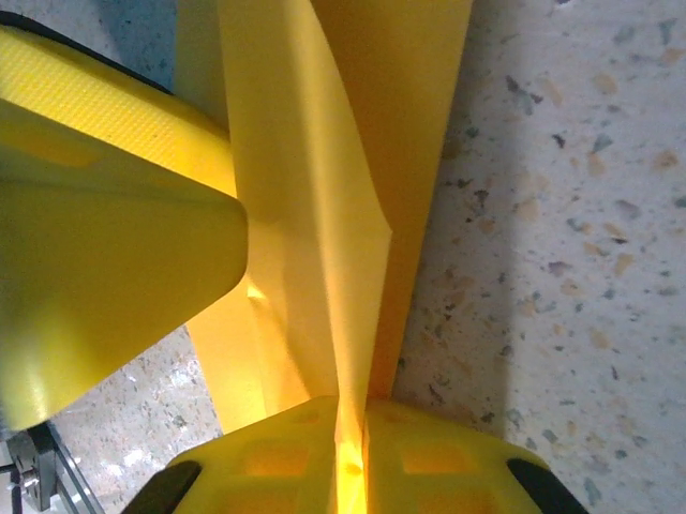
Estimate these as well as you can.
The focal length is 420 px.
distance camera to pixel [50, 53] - 0.087 metres.
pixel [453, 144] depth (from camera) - 0.072 metres.
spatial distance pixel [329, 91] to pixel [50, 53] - 0.061 metres.
